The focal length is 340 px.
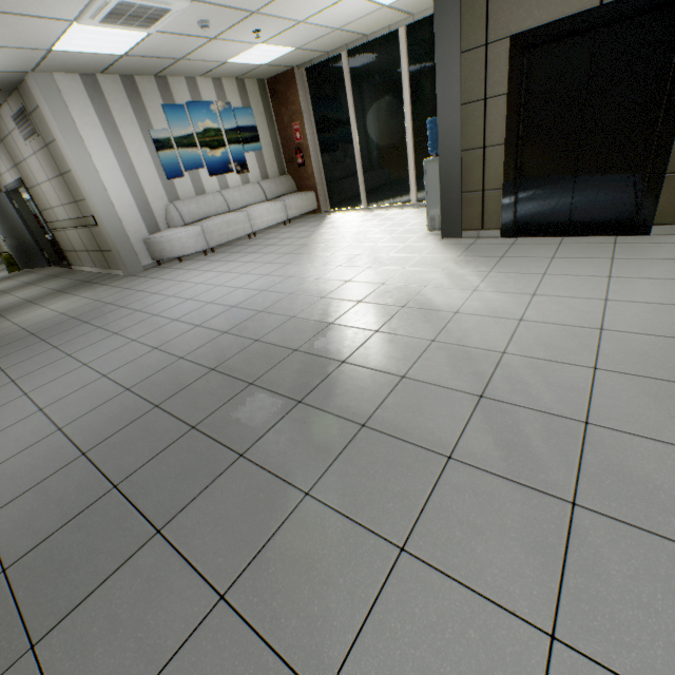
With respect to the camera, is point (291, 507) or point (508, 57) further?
point (508, 57)

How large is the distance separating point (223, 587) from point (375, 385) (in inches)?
52.5

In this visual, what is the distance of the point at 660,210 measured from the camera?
352cm

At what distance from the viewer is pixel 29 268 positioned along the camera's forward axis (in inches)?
398

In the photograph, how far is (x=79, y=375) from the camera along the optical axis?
3.17 metres

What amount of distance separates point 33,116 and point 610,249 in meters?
9.01

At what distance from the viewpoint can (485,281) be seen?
3389 millimetres

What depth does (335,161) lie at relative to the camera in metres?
8.64

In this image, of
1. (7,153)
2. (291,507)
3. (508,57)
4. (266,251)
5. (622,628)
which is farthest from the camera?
(7,153)

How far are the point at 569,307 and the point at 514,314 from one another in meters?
0.41

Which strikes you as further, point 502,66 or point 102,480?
point 502,66

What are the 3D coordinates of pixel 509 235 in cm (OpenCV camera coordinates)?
(227, -134, 445)

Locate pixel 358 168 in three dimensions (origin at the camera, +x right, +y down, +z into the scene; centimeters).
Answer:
(51, -417, 830)

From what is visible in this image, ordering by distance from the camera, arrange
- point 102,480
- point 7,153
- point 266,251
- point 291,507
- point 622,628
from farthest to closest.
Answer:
point 7,153 → point 266,251 → point 102,480 → point 291,507 → point 622,628

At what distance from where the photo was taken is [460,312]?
290 cm

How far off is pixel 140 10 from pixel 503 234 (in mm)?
5167

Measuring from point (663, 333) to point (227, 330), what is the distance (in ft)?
11.4

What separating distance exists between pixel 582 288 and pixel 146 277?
6.68m

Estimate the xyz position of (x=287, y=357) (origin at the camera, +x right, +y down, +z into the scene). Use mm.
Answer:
(-412, 161, 2777)

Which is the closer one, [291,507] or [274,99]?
[291,507]

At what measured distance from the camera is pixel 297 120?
27.9 feet

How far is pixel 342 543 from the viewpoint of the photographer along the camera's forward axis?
4.50ft

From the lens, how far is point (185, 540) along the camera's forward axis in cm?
151
